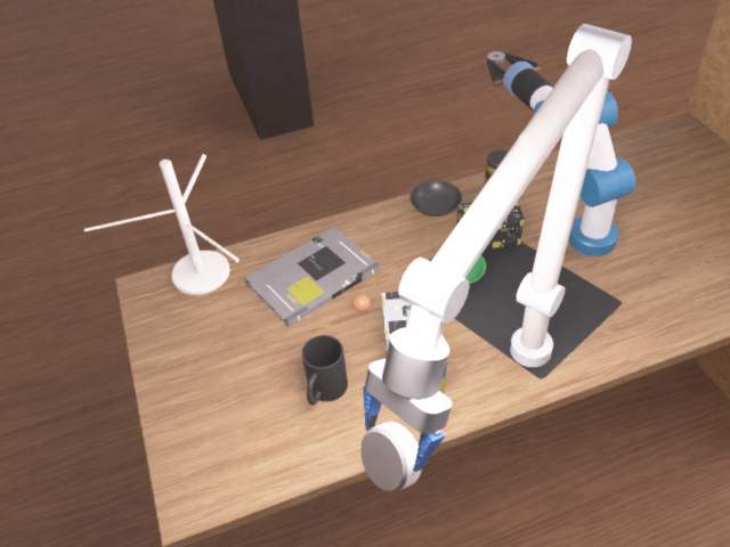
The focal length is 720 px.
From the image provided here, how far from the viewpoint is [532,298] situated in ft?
3.909

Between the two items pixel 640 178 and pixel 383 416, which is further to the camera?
pixel 640 178

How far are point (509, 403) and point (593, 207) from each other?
0.443 metres

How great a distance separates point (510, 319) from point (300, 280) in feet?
1.402

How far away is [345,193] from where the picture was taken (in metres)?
2.710

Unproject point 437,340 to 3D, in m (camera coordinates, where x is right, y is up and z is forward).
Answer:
(0.085, -0.079, 0.846)

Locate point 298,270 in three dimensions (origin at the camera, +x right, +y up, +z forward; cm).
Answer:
(-13.8, 0.6, 149.1)

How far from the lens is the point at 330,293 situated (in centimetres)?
144.1

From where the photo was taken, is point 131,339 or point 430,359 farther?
point 131,339

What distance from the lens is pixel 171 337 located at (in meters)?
1.403

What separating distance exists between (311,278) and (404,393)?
2.143 ft

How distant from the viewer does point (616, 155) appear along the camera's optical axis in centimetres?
171.0

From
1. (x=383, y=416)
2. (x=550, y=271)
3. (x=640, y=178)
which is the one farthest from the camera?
(x=640, y=178)

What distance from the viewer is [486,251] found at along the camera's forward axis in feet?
4.971

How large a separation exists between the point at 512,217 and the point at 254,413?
25.37 inches

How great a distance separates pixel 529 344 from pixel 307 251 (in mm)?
515

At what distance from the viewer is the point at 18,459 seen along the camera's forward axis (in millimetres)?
2000

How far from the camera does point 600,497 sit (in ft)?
5.985

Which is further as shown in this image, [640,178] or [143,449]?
[143,449]

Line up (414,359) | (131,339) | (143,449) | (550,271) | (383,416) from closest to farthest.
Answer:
(414,359)
(550,271)
(383,416)
(131,339)
(143,449)

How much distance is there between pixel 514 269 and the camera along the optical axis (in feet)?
4.836

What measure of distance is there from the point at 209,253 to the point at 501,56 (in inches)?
31.32

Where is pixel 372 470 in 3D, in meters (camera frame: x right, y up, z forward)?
(0.010, -0.257, 0.937)
